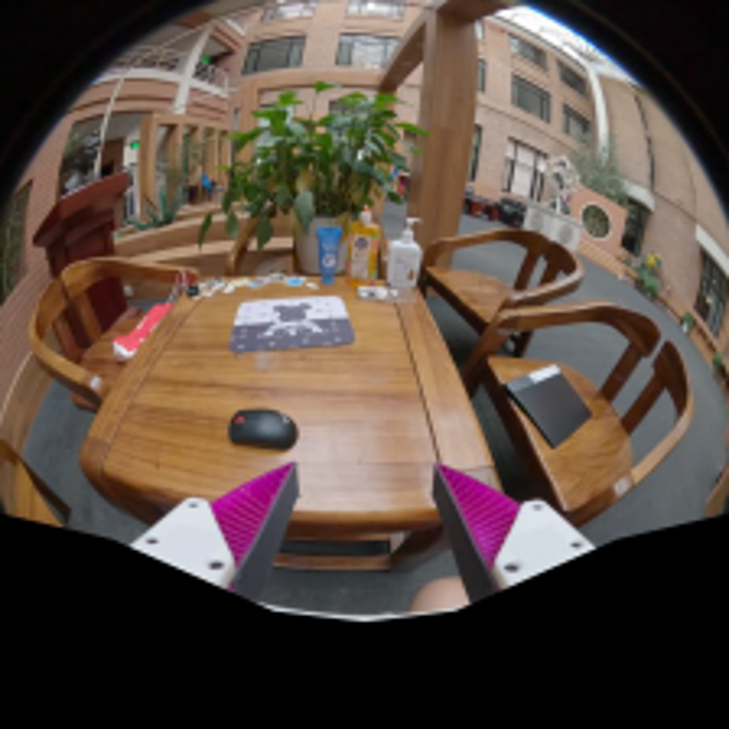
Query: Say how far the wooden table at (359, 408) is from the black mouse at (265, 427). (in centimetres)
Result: About 14.7 centimetres
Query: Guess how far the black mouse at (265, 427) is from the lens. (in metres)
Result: About 0.353 metres
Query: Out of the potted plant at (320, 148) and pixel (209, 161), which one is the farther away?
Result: Pixel (209, 161)
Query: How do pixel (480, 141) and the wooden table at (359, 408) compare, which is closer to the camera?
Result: The wooden table at (359, 408)
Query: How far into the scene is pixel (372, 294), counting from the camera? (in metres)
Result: About 0.715 metres
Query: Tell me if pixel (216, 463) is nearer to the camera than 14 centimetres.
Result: Nope
